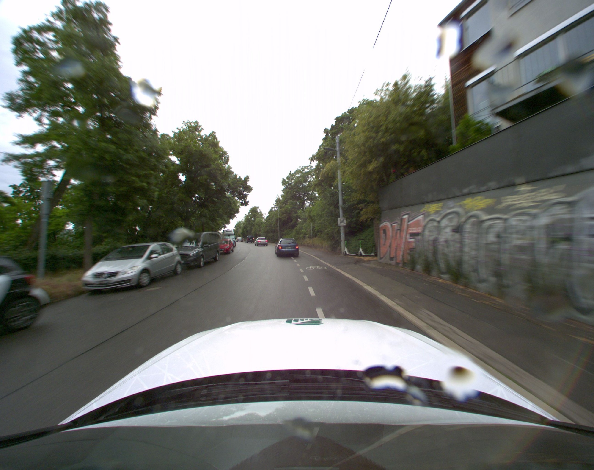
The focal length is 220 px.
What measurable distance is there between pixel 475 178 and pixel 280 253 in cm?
1272

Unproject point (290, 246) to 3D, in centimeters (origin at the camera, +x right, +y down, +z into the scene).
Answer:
(-78, 90, 1648)

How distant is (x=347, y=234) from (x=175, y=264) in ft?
44.0

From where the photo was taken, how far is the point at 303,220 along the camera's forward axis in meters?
35.1

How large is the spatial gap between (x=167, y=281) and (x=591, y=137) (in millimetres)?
11496

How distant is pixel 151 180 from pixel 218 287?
20.3 ft

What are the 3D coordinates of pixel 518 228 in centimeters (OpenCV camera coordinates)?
(431, -9, 441)

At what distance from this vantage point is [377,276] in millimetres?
7483

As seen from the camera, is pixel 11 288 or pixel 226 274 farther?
pixel 226 274

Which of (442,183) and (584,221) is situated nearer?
(584,221)

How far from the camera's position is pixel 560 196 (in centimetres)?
373

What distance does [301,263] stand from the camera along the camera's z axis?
41.1 ft

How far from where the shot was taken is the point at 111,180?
8.94 meters

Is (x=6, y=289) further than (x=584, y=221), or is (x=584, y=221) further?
(x=6, y=289)

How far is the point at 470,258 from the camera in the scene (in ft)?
18.2

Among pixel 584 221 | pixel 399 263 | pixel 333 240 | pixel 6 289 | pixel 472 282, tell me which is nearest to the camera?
pixel 584 221

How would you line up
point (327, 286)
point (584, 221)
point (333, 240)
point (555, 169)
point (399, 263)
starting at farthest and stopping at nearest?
point (333, 240) > point (399, 263) > point (327, 286) > point (555, 169) > point (584, 221)

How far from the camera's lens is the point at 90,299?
21.2ft

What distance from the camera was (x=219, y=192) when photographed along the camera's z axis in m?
17.2

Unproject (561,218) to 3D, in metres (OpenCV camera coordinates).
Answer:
(4.35, -0.24, 3.72)

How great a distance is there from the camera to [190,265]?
12319mm

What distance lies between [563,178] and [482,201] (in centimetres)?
163

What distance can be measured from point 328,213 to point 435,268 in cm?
1154
